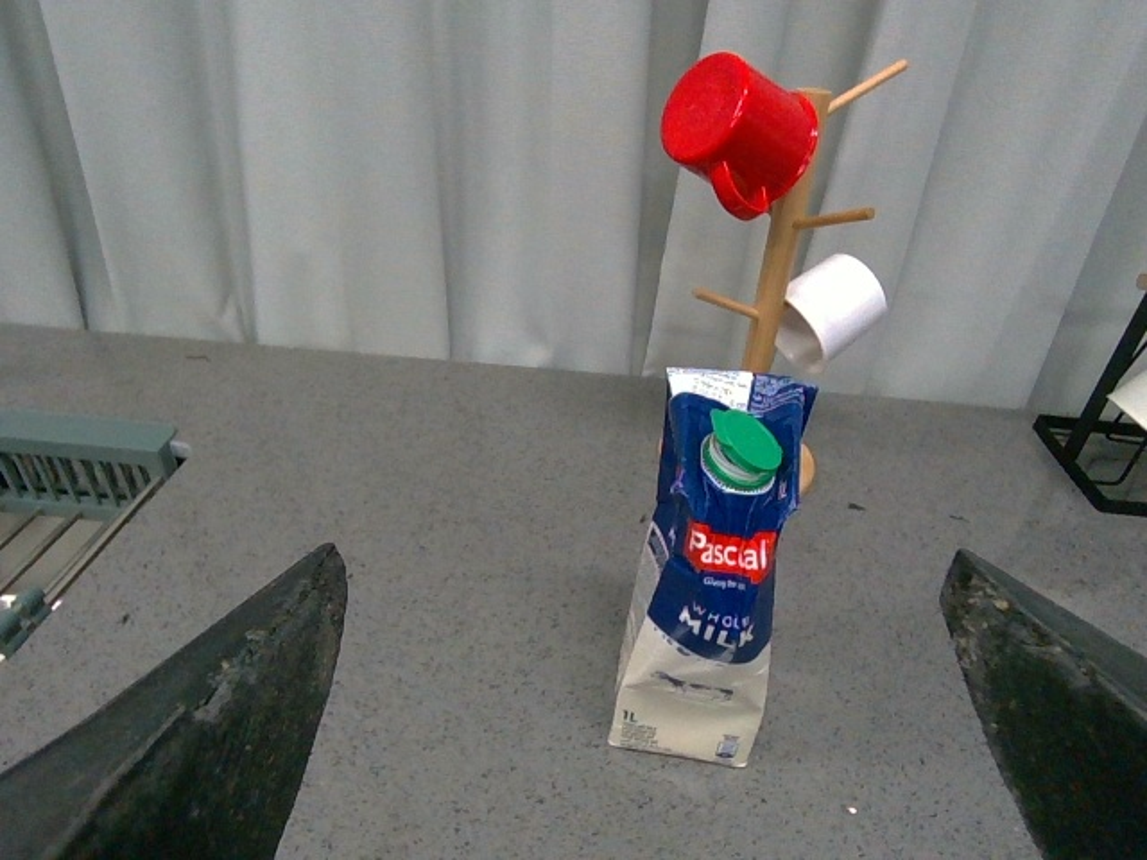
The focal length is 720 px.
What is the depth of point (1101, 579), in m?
0.51
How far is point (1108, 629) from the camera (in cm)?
47.4
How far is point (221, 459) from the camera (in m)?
0.57
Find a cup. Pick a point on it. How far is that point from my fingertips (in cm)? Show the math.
Where the fingertips would meet: at (645, 571), depth ≈ 10.2 cm
Cup: at (735, 129), depth ≈ 39.5 cm
Ahead = object depth - fingertip depth = 39.5 - 10.2 = 29.3 cm
Right of the fingertips ≈ 8.0 cm
Down from the fingertips ≈ -19.1 cm
Straight-line distance = √(ahead² + right² + down²) = √(29.3² + 8.0² + (-19.1)²) = 35.9 cm
